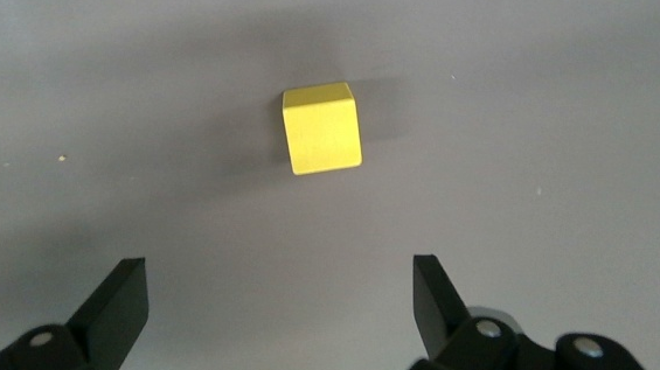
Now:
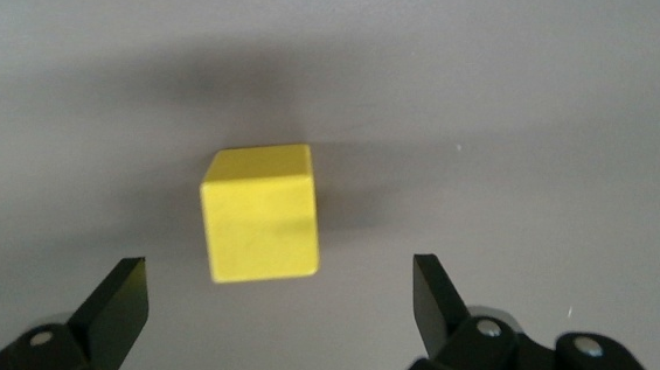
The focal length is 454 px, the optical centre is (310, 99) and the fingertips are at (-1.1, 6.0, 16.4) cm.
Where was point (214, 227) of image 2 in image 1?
[291, 138]
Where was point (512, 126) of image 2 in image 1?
[492, 60]
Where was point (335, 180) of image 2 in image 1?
[368, 105]
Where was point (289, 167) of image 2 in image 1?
[338, 95]
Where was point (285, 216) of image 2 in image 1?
[338, 128]
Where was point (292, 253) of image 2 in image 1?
[344, 152]
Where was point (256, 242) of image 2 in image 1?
[320, 146]
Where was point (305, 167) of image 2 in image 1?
[349, 94]
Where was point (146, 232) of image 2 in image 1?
[239, 150]
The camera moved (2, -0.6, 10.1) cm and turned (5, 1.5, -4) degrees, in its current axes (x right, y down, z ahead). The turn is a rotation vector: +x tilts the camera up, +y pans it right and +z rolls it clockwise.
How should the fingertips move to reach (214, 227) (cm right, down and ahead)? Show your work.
Match in image 1: (291, 138)
Lens distortion: small
Corrected for the turn = (291, 138) rotated by (-5, -1.5, 4) degrees = (275, 177)
Parallax in x = 275 − 214 = 61 px
Pixels from centre = 275 − 310 = -35 px
Depth = (focal length × move right − pixels from centre × move ahead) / parallax = (454 × 2 − (-35) × 10.1) / 61 = (908 − (-353.5)) / 61 = 1261.5 / 61 = 20.7 cm
Right of the camera = (x − centre x) × depth / focal length = (214 − 310) × 20.7 / 454 = -4.4 cm
Down from the camera = (y − centre y) × depth / focal length = (227 − 99) × 20.7 / 454 = 5.8 cm
Offset = (right, down, depth) − fingertips = (-4.4, 5.8, 20.7) − (-1.1, 6.0, 16.4) = (-3.3, -0.2, 4.3) cm
Between the fingers? no
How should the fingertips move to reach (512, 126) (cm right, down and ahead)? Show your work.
Match in image 1: (492, 60)
Lens distortion: small
Corrected for the turn = (492, 60) rotated by (-5, -1.5, 4) degrees = (479, 112)
Parallax in x = 479 − 512 = -33 px
Pixels from centre = 479 − 310 = 169 px
Depth = (focal length × move right − pixels from centre × move ahead) / parallax = (454 × 2 − 169 × 10.1) / (-33) = (908 − 1706.9) / (-33) = -798.9 / (-33) = 24.2 cm
Right of the camera = (x − centre x) × depth / focal length = (512 − 310) × 24.2 / 454 = 10.8 cm
Down from the camera = (y − centre y) × depth / focal length = (126 − 99) × 24.2 / 454 = 1.4 cm
Offset = (right, down, depth) − fingertips = (10.8, 1.4, 24.2) − (-1.1, 6.0, 16.4) = (11.9, -4.6, 7.8) cm
Between the fingers? no
